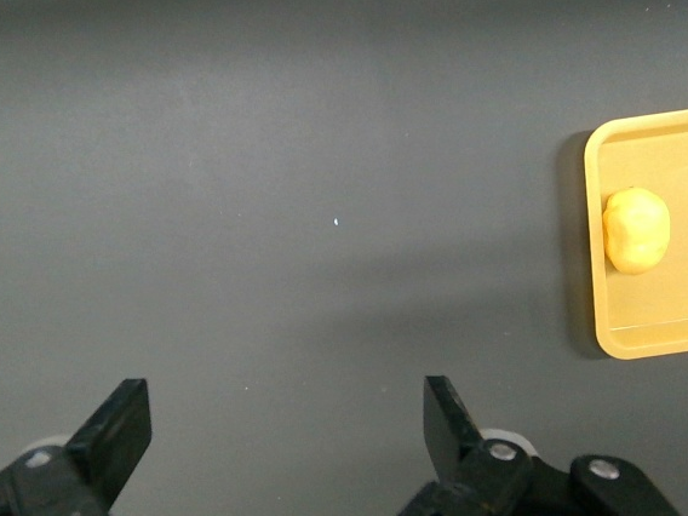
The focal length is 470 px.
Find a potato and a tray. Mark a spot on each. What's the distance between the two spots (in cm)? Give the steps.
Potato: at (635, 229), depth ≈ 47.6 cm
Tray: at (605, 166), depth ≈ 51.5 cm
Difference across the image ≈ 7.0 cm
Depth difference = 51.5 - 47.6 = 3.9 cm
Straight-line distance = √(difference across the image² + depth difference²) = √(7.0² + 3.9²) = 8.0 cm
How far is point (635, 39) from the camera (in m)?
0.50
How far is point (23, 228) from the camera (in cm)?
52.3
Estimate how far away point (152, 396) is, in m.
0.55
